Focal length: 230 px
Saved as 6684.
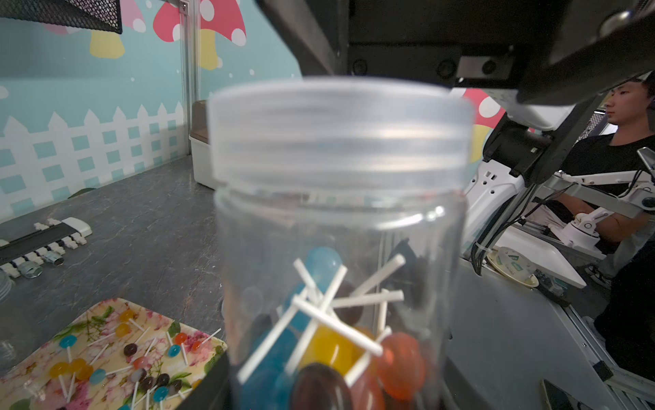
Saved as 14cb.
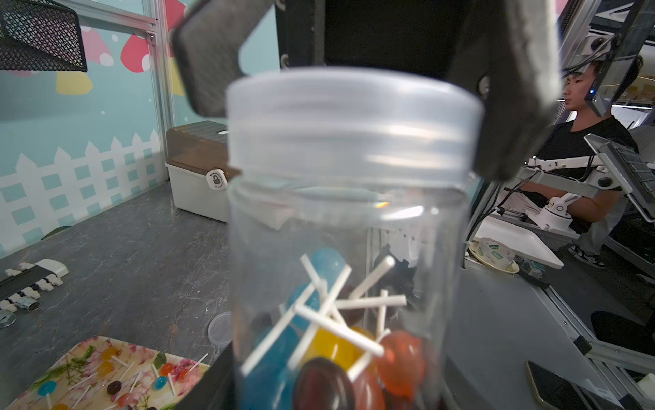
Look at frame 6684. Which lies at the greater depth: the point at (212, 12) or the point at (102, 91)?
point at (212, 12)
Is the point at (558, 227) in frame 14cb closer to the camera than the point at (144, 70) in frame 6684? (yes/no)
No.
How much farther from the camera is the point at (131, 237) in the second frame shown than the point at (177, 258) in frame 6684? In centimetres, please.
8.8
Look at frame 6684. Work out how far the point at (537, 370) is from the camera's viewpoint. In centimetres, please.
46.7
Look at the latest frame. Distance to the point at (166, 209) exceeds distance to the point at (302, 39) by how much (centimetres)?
56.8
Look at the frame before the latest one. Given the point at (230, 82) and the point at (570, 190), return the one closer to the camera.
point at (570, 190)
